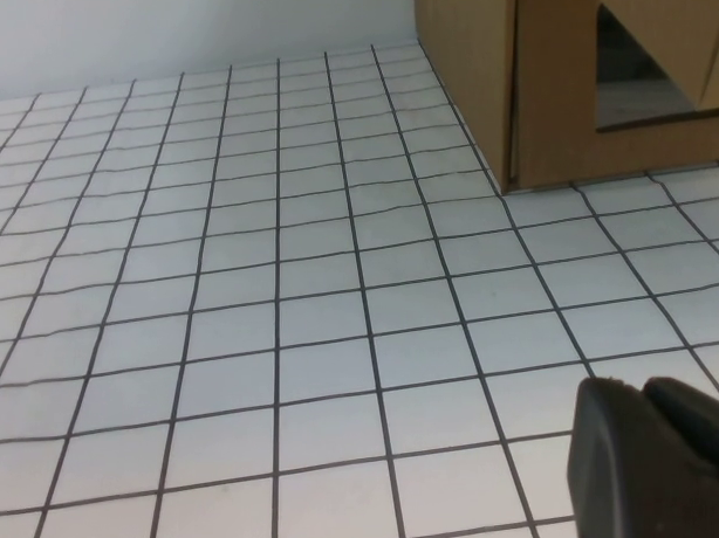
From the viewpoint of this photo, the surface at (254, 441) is 320 millimetres away.
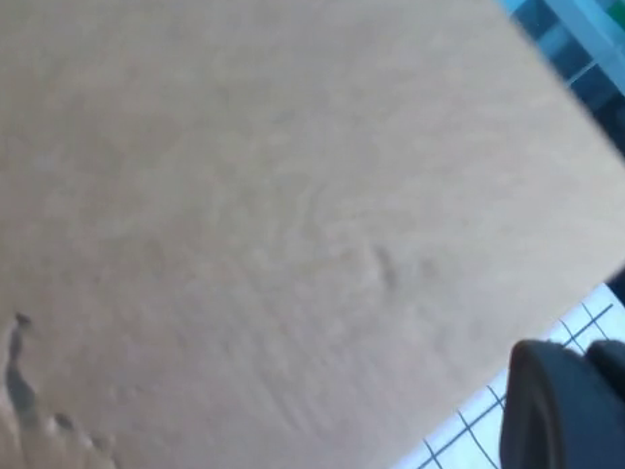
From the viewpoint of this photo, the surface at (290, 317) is 181 millimetres away.
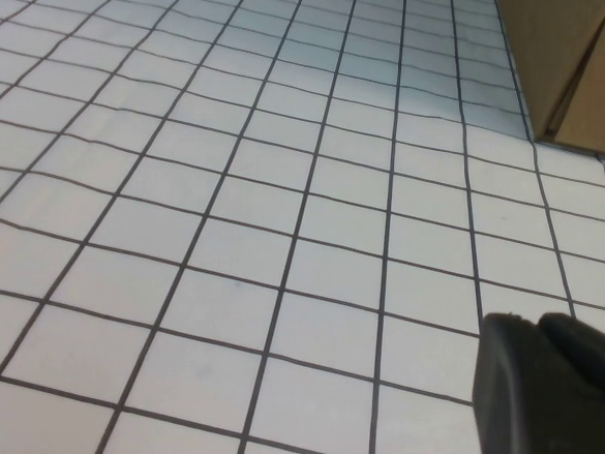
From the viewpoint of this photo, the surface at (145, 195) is 338 millimetres away.
